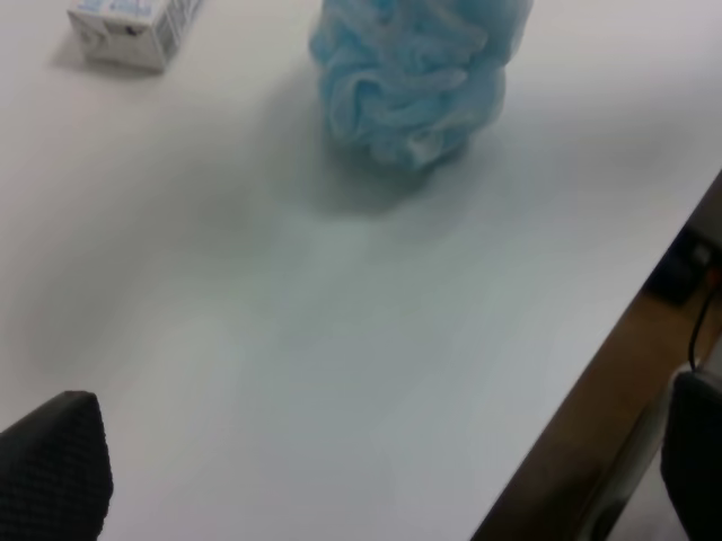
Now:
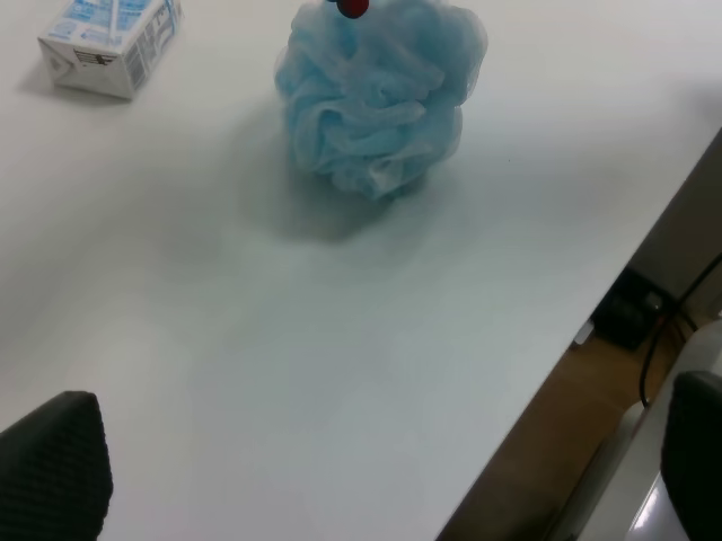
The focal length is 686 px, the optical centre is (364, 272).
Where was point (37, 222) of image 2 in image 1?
[75, 202]
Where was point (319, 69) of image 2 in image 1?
[354, 35]
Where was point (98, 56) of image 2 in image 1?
[128, 28]
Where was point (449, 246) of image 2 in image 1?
[493, 217]
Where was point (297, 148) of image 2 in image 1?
[333, 118]
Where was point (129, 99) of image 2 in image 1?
[160, 71]
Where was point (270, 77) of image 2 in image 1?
[303, 43]
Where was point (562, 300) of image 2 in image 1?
[613, 272]
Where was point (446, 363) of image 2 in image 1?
[490, 341]
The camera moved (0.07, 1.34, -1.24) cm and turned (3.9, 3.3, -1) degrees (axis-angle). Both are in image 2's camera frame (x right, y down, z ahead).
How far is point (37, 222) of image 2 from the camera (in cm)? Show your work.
Same point in image 1: (75, 202)
Lens distortion: small
Without the rotation = (75, 202) rotated by (-3.9, -3.3, 1) degrees = (30, 242)
Disparity in y = 242 - 222 = 20 px
Pixels from centre = 242 - 272 = -30 px
Depth = (focal length * move down - pixels from centre * move ahead) / disparity = (686 * 1.34 - (-30) * (-1.24)) / 20 = (919.24 - 37.2) / 20 = 882.04 / 20 = 44.1 cm
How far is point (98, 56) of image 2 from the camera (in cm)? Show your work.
Same point in image 1: (128, 28)
Lens distortion: small
Without the rotation = (128, 28) rotated by (-3.9, -3.3, 1) degrees = (93, 70)
Disparity in y = 70 - 56 = 14 px
Pixels from centre = 70 - 272 = -202 px
Depth = (focal length * move down - pixels from centre * move ahead) / disparity = (686 * 1.34 - (-202) * (-1.24)) / 14 = (919.24 - 250.48) / 14 = 668.76 / 14 = 47.8 cm
